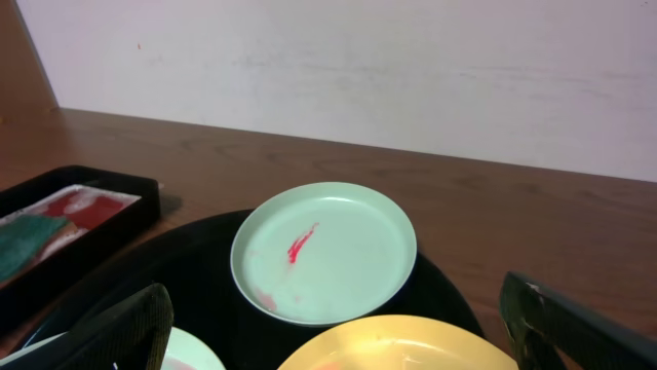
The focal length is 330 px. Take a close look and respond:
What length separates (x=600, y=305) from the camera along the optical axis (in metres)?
0.302

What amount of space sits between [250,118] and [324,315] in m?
0.488

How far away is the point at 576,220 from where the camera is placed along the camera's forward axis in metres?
0.418

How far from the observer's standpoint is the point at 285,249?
0.349 m

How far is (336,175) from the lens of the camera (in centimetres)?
52.8

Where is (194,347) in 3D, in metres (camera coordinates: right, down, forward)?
(-0.099, 0.125, 0.251)

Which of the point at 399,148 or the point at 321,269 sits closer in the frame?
the point at 321,269

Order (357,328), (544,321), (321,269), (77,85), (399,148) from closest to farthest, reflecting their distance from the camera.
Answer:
(544,321)
(357,328)
(321,269)
(399,148)
(77,85)

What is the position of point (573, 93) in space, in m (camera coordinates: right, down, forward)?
(0.362, -0.132, 0.482)

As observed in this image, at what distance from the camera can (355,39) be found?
536mm

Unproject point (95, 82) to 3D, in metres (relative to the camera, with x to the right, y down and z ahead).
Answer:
(-0.540, -0.237, 0.776)

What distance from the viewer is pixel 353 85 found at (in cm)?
57.5

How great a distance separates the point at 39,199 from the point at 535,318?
0.575 m

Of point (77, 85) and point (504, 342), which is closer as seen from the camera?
point (504, 342)

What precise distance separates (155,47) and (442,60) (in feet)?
1.831

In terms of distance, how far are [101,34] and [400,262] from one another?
0.777m

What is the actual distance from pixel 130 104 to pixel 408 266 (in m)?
0.756

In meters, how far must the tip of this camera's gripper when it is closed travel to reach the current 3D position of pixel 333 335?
0.174

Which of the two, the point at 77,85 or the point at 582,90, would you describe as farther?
the point at 77,85

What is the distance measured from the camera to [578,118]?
0.496 metres

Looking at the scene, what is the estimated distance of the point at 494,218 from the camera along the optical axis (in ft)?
1.388

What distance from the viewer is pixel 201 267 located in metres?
0.345

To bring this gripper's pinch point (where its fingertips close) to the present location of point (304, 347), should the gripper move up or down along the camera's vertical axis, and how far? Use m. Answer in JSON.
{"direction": "down", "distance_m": 0.085}

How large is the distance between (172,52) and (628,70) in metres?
0.759

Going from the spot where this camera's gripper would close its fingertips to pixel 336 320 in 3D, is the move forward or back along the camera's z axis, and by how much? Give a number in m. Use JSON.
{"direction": "forward", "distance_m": 0.185}

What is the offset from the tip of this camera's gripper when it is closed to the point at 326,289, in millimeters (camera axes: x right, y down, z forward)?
(2, 63, 213)

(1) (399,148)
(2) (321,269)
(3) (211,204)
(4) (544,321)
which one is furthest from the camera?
(1) (399,148)
